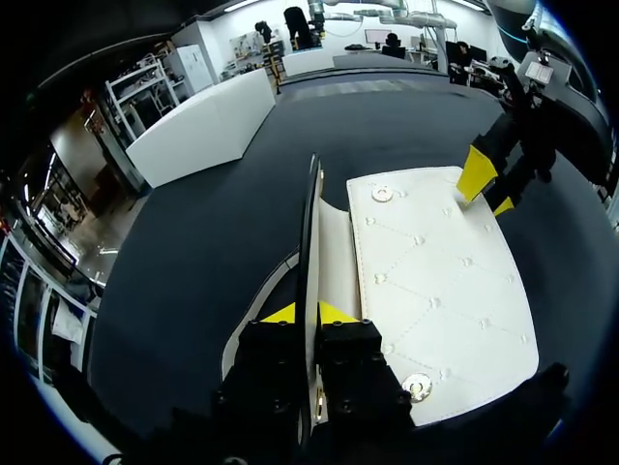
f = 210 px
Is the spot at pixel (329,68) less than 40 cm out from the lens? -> No
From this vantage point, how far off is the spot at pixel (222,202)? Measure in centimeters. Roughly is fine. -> 31 cm
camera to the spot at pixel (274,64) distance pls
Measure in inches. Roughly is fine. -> 136 in
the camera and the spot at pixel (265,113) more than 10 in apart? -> Yes
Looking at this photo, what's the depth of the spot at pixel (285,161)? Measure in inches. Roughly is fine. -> 13 in
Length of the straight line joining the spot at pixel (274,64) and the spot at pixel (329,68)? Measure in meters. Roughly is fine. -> 3.74 m
